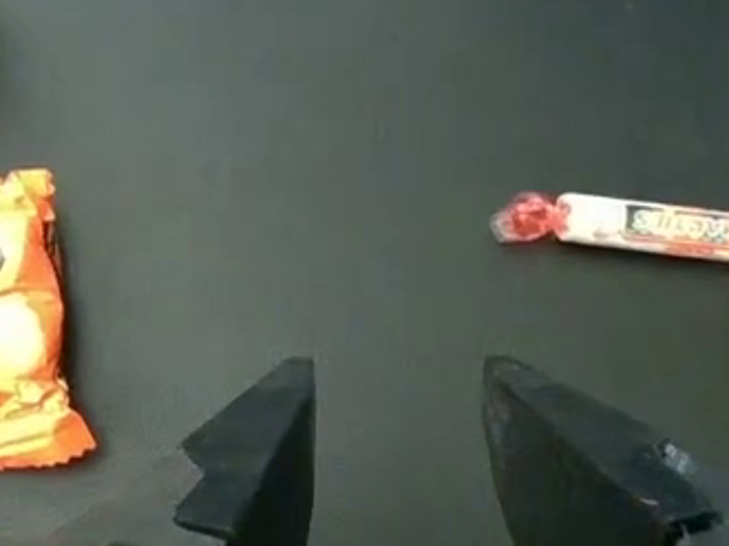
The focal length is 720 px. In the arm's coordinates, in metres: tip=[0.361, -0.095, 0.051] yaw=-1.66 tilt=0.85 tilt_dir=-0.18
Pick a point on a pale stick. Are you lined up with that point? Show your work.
Pale stick: pixel (661, 226)
Going straight down, the gripper lands at: (357, 482)
Error right in the image ≈ 0.076 m
Error up in the image ≈ 0.061 m
Image right, in the arm's axes = (cos(yaw), sin(yaw)) = (cos(-1.66), sin(-1.66)) = (-0.089, -0.996)
Image up, in the arm's axes = (-sin(yaw), cos(yaw)) = (0.996, -0.089)
Move = error right × image right + error up × image up = 0.076 × (-0.089, -0.996) + 0.061 × (0.996, -0.089) = (0.054, -0.081) m
New position = tip + move = (0.361, -0.095) + (0.054, -0.081) = (0.415, -0.176) m
Distance to move = √(0.054² + (-0.081)²) = 0.097 m
Lined up (within 0.02 m)? 0.097 ≥ 0.02, so no
